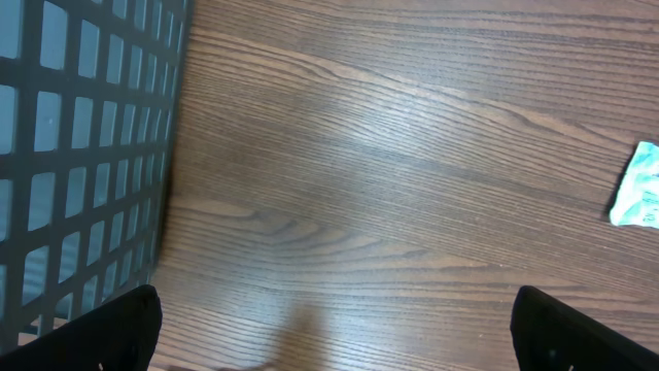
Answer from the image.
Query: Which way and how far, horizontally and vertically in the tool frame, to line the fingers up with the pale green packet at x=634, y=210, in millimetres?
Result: Right: 319 millimetres / down: 104 millimetres.
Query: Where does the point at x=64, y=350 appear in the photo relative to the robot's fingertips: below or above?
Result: Below.
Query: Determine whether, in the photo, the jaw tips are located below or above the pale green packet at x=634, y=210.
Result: Below.
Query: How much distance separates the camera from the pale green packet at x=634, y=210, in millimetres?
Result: 348 millimetres.
